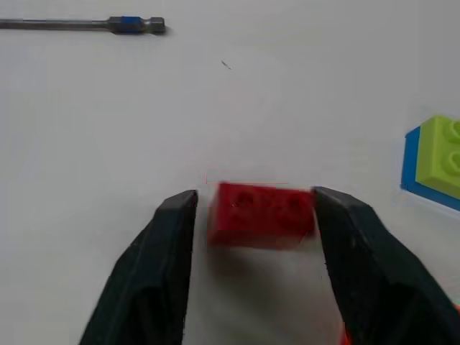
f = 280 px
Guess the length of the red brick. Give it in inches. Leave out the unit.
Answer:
1.4
